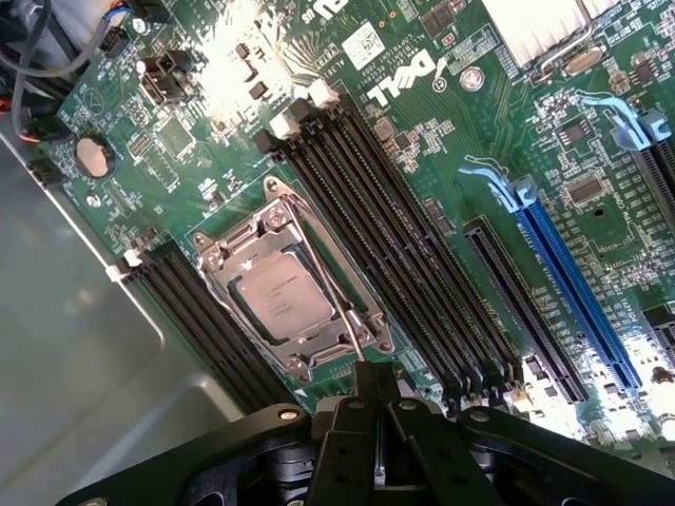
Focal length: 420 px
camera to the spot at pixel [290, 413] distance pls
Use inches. It's roughly 4.2 inches from the lens.
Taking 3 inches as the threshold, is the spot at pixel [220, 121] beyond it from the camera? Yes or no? Yes
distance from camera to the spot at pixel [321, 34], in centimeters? Depth: 15.5 centimeters.
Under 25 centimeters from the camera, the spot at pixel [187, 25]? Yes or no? Yes
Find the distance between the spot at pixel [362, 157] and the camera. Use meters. 0.168 meters or so.
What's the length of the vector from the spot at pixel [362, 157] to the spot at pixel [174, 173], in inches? I get 3.8 inches.
